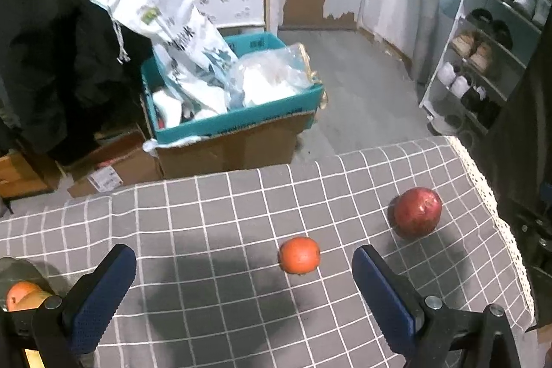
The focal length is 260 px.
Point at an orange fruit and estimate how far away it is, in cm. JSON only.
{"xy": [299, 255], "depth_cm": 26.3}
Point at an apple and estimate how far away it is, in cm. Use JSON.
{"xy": [416, 211], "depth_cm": 27.4}
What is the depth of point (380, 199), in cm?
34.0
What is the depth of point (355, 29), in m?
1.56
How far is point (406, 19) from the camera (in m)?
1.20
